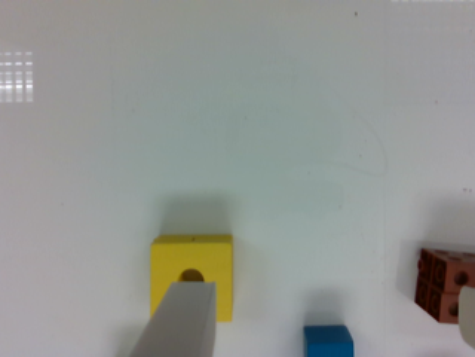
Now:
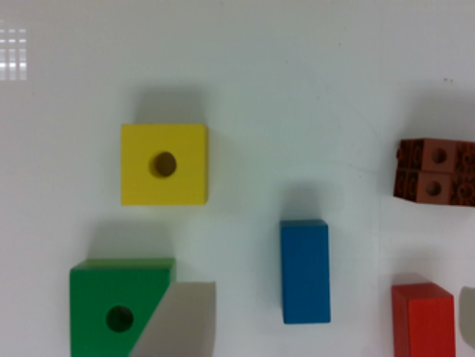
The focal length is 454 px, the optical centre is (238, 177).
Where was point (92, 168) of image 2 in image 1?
[120, 275]
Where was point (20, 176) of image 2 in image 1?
[50, 283]
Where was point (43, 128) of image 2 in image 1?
[73, 237]
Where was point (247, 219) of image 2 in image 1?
[270, 324]
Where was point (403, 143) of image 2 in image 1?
[423, 254]
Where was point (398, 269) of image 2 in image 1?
out of view
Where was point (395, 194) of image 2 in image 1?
[416, 301]
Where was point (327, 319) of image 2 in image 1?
out of view
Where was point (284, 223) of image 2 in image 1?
[308, 331]
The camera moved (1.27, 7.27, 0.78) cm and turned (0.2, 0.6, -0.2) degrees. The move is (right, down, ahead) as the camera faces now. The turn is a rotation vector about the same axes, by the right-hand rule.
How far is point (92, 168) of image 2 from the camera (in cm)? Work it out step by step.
In image 1: (120, 275)
Lens distortion: small
With the camera's turn undone = (120, 275) rotated by (-0.2, -0.6, 0.2) degrees = (114, 277)
Disparity in y = 277 - 168 = 109 px
Pixels from centre = 277 - 177 = 100 px
Depth = (focal length * move down - pixels from centre * move ahead) / disparity = (454 * 7.27 - 100 * 0.78) / 109 = (3300.58 - 78) / 109 = 3222.58 / 109 = 29.6 cm
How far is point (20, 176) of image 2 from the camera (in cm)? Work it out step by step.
In image 1: (50, 283)
Lens distortion: small
With the camera's turn undone = (50, 283) rotated by (-0.2, -0.6, 0.2) degrees = (44, 284)
Disparity in y = 284 - 176 = 108 px
Pixels from centre = 284 - 177 = 107 px
Depth = (focal length * move down - pixels from centre * move ahead) / disparity = (454 * 7.27 - 107 * 0.78) / 108 = (3300.58 - 83.46) / 108 = 3217.12 / 108 = 29.8 cm
